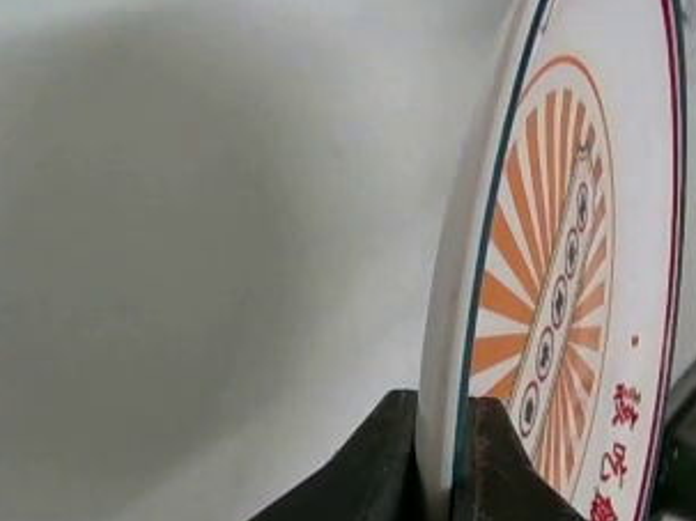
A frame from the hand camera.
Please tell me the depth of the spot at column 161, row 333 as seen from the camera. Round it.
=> The camera sees the spot at column 161, row 333 at a depth of 0.29 m.
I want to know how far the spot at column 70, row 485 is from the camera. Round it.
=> The distance between the lens and the spot at column 70, row 485 is 0.28 m.
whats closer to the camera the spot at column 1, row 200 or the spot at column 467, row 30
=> In the depth comparison of the spot at column 1, row 200 and the spot at column 467, row 30, the closer one is the spot at column 1, row 200.
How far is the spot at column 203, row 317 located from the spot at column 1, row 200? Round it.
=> The distance separating the spot at column 203, row 317 and the spot at column 1, row 200 is roughly 0.08 m.
